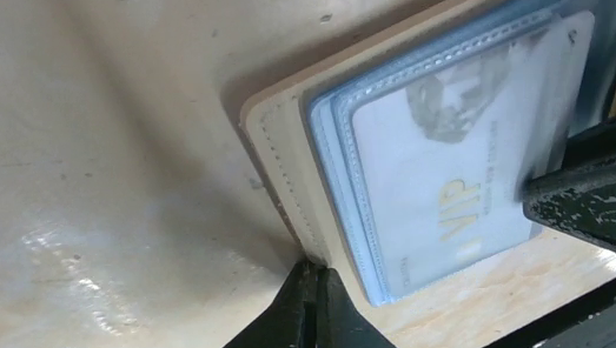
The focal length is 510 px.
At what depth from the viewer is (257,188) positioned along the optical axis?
119mm

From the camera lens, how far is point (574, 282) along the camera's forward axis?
9.76 inches

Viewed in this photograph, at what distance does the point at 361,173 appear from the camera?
4.75 inches

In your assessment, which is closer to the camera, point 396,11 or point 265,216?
point 396,11

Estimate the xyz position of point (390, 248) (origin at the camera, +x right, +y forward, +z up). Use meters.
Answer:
(0.024, 0.146, -0.022)

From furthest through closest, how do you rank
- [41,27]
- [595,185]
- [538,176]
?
1. [538,176]
2. [595,185]
3. [41,27]

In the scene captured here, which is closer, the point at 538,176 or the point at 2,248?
the point at 2,248

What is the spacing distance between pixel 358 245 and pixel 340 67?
5.5cm

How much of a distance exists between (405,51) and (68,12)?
6.3 cm

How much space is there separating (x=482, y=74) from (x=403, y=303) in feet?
0.337

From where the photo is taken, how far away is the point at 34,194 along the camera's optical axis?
0.097m

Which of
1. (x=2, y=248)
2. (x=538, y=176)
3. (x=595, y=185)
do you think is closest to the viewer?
(x=2, y=248)

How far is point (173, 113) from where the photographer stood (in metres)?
0.098

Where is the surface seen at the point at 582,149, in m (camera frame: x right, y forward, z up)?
(0.074, 0.137, 0.006)

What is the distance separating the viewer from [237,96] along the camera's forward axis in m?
0.101

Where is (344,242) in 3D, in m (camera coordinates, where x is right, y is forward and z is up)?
(0.010, 0.140, -0.019)

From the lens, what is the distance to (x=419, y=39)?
10.6 cm

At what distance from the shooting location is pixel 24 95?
3.34 inches

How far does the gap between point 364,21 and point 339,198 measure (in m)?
0.042

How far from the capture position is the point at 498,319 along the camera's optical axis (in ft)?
0.786

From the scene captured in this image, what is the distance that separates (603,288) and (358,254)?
8.59 inches

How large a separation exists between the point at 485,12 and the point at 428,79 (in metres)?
0.018

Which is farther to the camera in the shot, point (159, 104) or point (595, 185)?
point (595, 185)
